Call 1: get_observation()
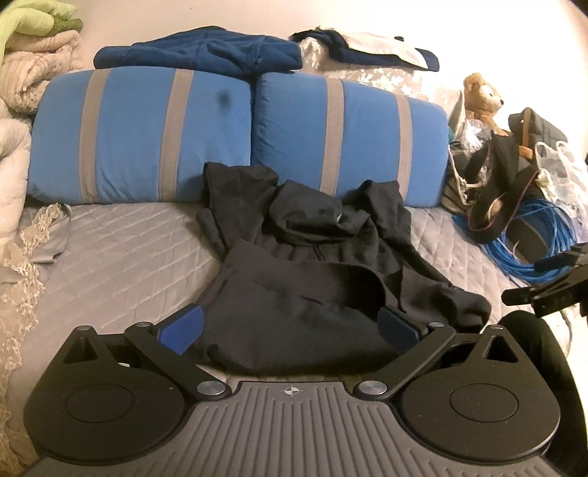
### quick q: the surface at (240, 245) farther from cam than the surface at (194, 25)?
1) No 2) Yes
1

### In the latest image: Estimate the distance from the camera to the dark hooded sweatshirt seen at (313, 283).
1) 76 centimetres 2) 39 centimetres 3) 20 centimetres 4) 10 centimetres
2

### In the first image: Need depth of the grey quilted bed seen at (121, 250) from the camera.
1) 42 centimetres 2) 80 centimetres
1

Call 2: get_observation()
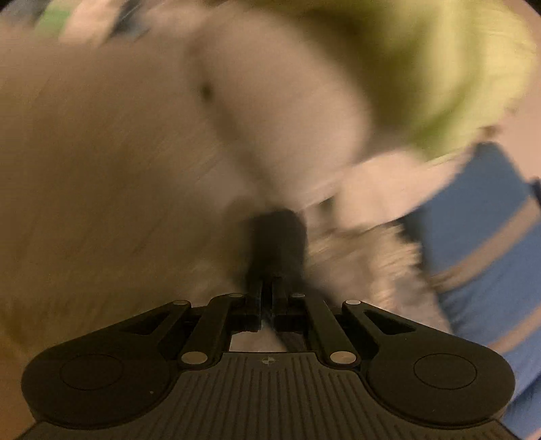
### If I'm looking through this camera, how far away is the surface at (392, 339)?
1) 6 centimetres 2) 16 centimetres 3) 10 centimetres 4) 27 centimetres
1

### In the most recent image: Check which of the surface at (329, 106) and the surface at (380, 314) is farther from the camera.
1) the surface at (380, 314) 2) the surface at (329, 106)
2

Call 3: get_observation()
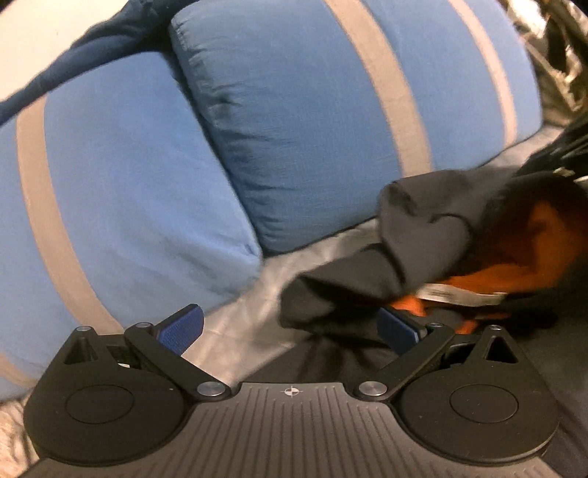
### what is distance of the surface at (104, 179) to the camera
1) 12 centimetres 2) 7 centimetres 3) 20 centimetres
3

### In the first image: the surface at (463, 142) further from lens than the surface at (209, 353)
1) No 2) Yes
2

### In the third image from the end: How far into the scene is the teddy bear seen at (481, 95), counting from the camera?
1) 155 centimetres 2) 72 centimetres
2

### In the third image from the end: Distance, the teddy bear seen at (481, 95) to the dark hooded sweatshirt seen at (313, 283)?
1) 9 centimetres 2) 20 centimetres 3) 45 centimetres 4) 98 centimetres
4

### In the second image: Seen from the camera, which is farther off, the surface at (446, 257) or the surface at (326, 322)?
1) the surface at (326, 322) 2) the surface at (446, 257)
2

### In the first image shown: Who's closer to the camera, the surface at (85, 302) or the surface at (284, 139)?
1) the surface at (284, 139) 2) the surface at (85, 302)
2

